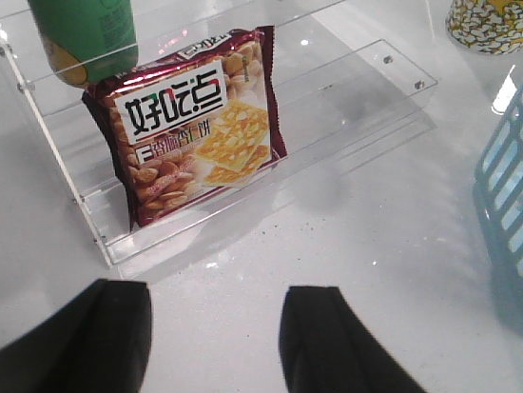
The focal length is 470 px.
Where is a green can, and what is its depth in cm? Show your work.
Pixel: (80, 30)
Opposite edges: (44, 43), (135, 43)
Apparent size = 135 − 44 = 91 px
Real size ≈ 6.0 cm
Distance from the camera = focal length × real size ÷ apparent size = 470 × 6.0 ÷ 91 = 31.0 cm
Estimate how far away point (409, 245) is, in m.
0.383
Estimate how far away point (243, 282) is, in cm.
36.3
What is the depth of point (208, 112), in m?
0.337
